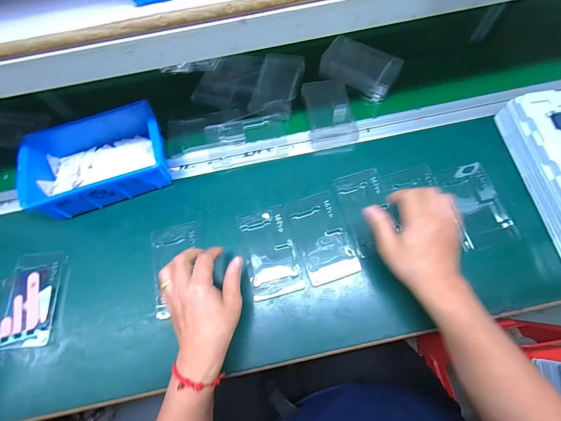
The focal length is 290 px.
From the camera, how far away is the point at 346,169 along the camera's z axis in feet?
1.49

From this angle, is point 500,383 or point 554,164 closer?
point 500,383

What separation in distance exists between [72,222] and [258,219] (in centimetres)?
29.5

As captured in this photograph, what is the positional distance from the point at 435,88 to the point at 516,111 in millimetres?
366

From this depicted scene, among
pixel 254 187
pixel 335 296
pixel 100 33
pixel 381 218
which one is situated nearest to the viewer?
pixel 100 33

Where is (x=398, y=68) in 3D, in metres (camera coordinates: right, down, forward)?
(0.204, -0.244, 0.491)

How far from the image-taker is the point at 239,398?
0.45 meters

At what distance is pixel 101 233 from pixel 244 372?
29.8 cm

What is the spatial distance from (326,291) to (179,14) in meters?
0.36

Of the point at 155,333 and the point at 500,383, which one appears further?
the point at 155,333

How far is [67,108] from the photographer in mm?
711

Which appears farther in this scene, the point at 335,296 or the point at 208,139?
the point at 208,139

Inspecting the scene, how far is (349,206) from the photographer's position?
0.44 m

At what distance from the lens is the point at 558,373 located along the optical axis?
51.9 centimetres

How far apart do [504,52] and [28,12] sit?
3.286ft

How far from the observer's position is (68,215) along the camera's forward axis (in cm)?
43.7

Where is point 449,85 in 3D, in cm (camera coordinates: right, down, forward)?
(43.4, -32.1, 73.3)

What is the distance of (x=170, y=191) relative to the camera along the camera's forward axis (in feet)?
1.51

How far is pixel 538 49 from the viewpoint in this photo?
26.46 inches

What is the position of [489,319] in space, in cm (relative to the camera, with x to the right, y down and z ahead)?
(23.4, 12.2, 31.9)

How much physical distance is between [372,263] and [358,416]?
0.19m

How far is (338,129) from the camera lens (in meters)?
0.47

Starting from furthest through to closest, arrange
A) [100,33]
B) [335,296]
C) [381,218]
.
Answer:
[335,296]
[381,218]
[100,33]
